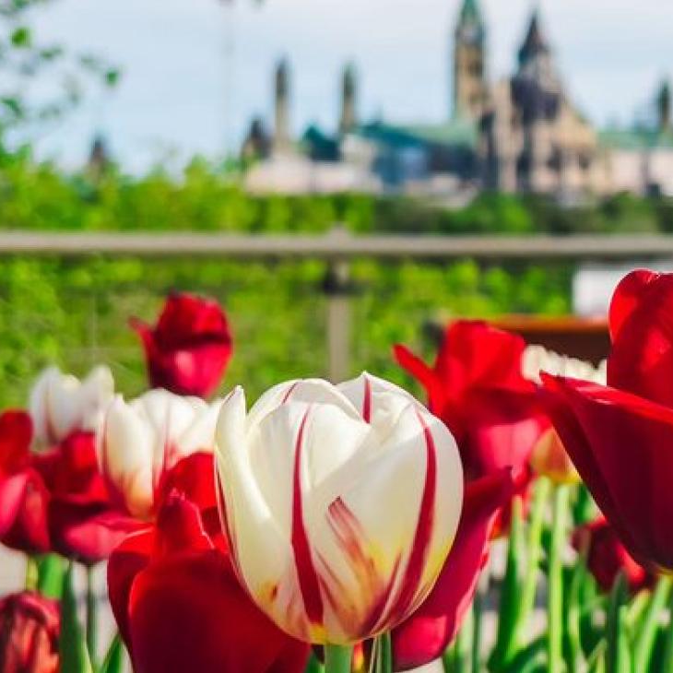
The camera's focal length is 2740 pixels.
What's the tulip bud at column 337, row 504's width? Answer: 5.6 centimeters
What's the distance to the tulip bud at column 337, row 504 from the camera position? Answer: 62.0 centimeters
